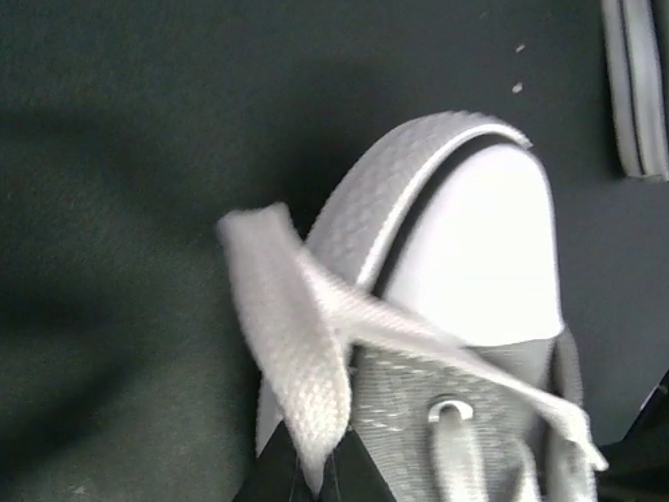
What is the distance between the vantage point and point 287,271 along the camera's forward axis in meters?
0.100

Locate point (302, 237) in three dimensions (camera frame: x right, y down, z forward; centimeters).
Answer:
(-0.9, -0.3, 13.9)

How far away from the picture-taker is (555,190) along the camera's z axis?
258 mm

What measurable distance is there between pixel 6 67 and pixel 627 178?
1.133ft

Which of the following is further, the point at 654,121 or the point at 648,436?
the point at 654,121

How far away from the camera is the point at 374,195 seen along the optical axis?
4.79 inches

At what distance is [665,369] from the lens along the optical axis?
0.421 m

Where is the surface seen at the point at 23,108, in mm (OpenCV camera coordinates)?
(-55, -25, 91)

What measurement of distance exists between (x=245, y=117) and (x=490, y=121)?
6.1 cm

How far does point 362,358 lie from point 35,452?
0.066 metres

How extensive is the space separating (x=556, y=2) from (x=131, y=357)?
0.821 feet

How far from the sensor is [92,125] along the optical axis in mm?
100

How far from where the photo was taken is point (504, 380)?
120mm

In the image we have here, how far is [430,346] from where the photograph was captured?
4.49 inches

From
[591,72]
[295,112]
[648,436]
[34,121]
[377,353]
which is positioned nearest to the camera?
[34,121]

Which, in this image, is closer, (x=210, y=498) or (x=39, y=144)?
(x=39, y=144)

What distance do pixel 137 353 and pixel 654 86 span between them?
0.984ft

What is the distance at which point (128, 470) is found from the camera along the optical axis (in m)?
0.105

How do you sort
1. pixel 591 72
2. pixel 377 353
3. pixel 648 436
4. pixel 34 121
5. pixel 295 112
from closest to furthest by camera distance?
pixel 34 121
pixel 377 353
pixel 295 112
pixel 648 436
pixel 591 72

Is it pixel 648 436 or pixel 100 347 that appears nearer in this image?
pixel 100 347

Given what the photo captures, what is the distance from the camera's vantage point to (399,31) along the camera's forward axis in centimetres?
16.8

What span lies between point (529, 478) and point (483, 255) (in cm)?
5.4

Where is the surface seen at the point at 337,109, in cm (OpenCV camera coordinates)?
(0.1, -3.9, 14.8)
